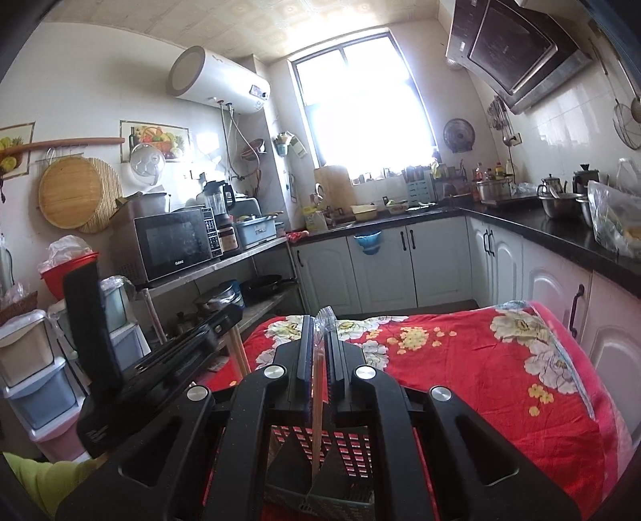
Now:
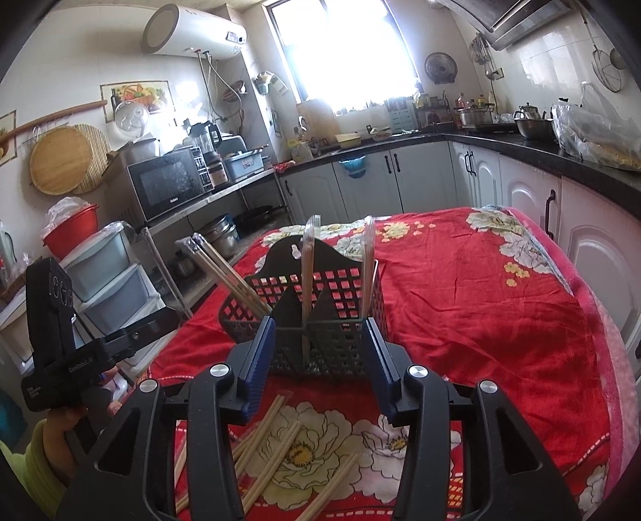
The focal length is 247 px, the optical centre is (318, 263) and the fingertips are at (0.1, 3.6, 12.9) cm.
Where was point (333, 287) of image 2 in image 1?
[342, 444]
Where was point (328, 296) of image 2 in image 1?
[336, 454]
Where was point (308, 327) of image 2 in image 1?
[312, 499]
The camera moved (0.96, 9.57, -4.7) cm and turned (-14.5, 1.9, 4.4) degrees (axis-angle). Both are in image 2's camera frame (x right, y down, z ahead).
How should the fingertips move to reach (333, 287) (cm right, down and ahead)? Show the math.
Same point in image 1: (342, 444)
Lens distortion: too large to triangulate
Depth ≈ 29.0 cm
Right of the camera = (x - centre x) * depth / focal length = (333 - 318) * 29.0 / 247 = 1.8 cm
Down from the camera = (y - centre y) * depth / focal length = (287 - 263) * 29.0 / 247 = 2.8 cm
From the fingertips = (right, down, depth) - fingertips = (1.8, 2.8, 29.0) - (0.1, 3.6, 12.9) = (1.7, -0.8, 16.1) cm
Would the fingertips close on that exact spot? no
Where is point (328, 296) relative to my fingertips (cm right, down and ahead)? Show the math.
Same point in image 1: (336, 454)
Lens distortion: too large to triangulate
Depth ≈ 27.7 cm
Right of the camera = (x - centre x) * depth / focal length = (328 - 318) * 27.7 / 247 = 1.1 cm
Down from the camera = (y - centre y) * depth / focal length = (296 - 263) * 27.7 / 247 = 3.7 cm
From the fingertips = (right, down, depth) - fingertips = (1.1, 3.7, 27.7) - (0.1, 3.6, 12.9) = (1.0, 0.1, 14.8) cm
Would the fingertips close on that exact spot? no
